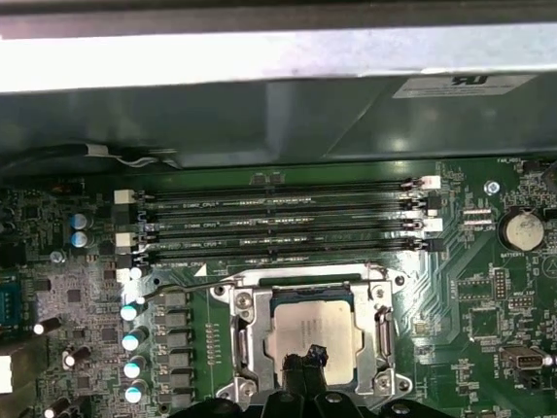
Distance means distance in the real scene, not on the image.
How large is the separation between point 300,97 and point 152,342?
15.7 centimetres

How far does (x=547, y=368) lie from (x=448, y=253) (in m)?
0.084

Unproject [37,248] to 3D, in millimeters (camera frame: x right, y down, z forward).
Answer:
(-126, 21, 199)

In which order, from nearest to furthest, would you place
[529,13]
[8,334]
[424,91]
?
[529,13] → [424,91] → [8,334]

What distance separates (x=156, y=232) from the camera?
197mm

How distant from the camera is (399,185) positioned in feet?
0.661

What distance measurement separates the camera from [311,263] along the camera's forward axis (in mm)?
201

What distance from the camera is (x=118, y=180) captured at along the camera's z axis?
201mm

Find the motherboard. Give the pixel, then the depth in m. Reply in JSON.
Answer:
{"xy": [474, 304], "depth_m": 0.205}

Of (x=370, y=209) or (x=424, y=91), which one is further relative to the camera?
(x=370, y=209)

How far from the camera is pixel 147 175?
201 millimetres

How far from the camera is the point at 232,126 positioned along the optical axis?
133mm

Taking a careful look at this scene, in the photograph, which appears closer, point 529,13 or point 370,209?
point 529,13

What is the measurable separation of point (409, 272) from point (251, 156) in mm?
103

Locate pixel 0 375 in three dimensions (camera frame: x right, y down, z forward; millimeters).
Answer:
(-124, 74, 168)

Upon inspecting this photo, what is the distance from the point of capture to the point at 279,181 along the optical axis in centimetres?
20.2

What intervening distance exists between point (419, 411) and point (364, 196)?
0.118 m

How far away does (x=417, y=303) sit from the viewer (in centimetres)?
20.4

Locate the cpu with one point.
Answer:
[319,339]
